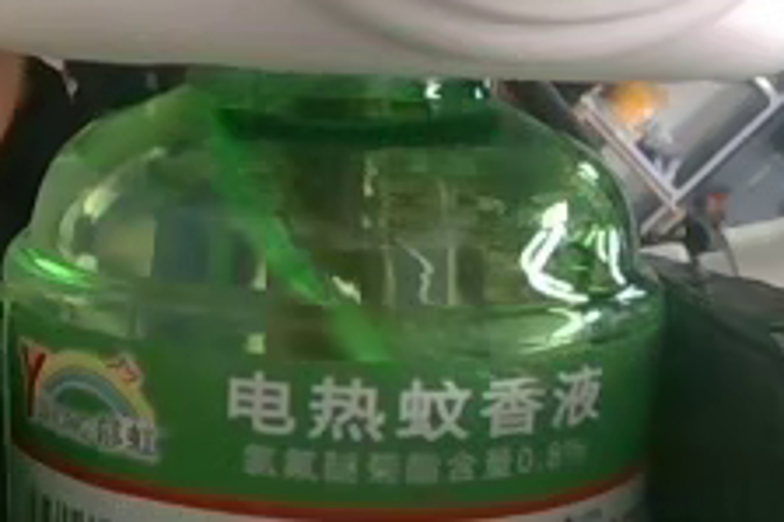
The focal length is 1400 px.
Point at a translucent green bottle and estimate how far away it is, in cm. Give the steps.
Pixel: (337, 317)
Edges: (7, 401), (644, 423)
Size in pixels = √((644 − 7)² + (423 − 401)²) = 637 px
Real size ≈ 3.9 cm
Distance = focal length × real size / size in pixels = 1400 × 3.9 / 637 = 8.6 cm
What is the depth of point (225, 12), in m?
0.079
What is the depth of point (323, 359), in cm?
7.8
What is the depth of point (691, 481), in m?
0.086
